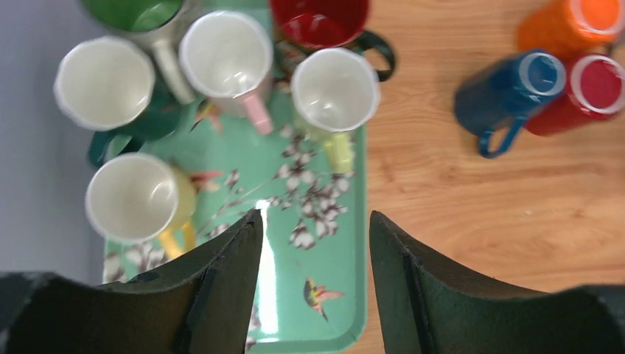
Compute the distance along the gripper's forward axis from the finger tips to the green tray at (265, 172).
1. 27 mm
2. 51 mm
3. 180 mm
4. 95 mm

3

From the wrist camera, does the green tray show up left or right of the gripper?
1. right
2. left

2

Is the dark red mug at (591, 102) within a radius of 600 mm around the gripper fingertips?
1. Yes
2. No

1

